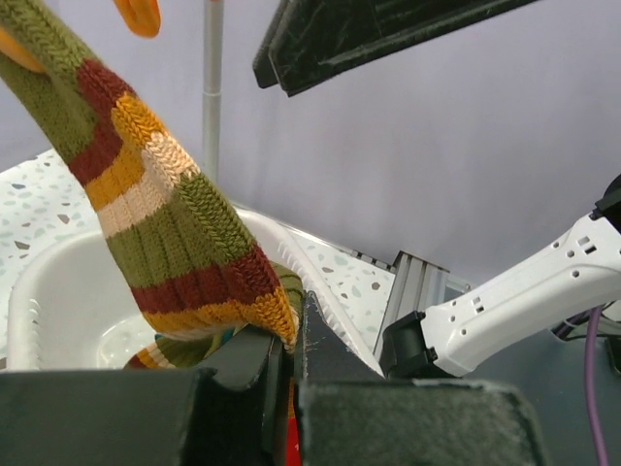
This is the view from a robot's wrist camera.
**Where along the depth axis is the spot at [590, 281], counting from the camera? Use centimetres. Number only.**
29.6

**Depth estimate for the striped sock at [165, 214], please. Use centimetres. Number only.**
10.6

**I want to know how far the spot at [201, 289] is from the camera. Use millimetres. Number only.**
113

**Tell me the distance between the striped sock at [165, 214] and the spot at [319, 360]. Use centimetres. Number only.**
6.0

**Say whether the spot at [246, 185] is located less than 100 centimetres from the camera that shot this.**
yep

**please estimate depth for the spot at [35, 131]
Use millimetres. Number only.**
722

